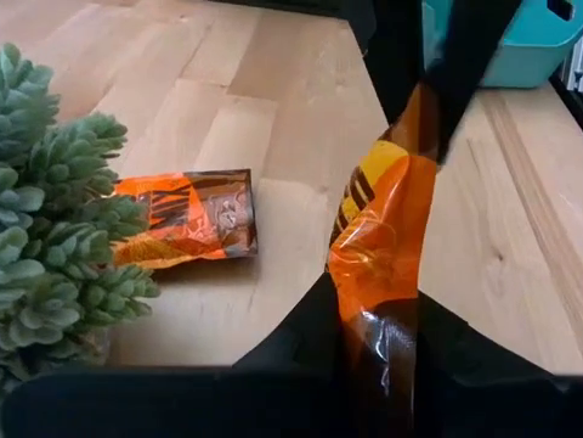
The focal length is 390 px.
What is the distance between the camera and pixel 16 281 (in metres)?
0.085

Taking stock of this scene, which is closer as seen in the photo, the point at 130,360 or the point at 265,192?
the point at 130,360

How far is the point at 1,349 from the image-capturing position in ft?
0.325

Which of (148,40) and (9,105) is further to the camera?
(148,40)

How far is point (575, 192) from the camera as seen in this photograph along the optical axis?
0.946 feet

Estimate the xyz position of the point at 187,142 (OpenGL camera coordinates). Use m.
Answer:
(-0.076, 0.056, -0.295)

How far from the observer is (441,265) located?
0.765 ft

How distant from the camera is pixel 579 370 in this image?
0.635 feet

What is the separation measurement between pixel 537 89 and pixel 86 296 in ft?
1.484

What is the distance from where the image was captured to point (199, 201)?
0.749 ft

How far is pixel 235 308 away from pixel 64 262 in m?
0.109

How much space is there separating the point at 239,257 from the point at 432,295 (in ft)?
0.369

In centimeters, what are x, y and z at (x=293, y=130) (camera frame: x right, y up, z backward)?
(0.2, 7.0, -31.5)

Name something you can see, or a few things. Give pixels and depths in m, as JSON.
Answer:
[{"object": "orange snack packet", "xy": [380, 231], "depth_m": 0.076}]

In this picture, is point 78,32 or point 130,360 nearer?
point 130,360

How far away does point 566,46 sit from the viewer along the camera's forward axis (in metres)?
0.349

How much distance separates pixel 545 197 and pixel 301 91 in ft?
0.715

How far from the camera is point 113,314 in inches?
4.74
